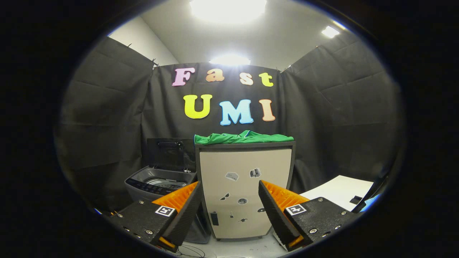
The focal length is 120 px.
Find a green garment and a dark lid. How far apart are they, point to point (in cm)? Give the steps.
Green garment: pixel (239, 138), depth ~ 45.4 cm
Dark lid: pixel (171, 151), depth ~ 67.9 cm
Offset in the image plane ~ 43.8 cm
Depth offset = 67.9 - 45.4 = 22.5 cm
Total distance = sqrt(offset in the image plane**2 + depth offset**2) = sqrt(43.8**2 + 22.5**2) = 49.2 cm
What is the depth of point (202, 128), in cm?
121.0
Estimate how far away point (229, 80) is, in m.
1.322
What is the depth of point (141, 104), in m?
0.966
